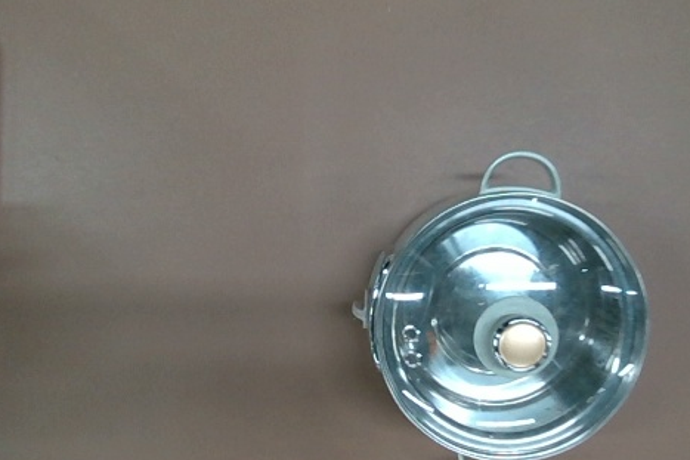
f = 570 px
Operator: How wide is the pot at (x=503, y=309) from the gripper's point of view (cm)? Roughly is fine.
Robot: Around 25 cm, I'd say.
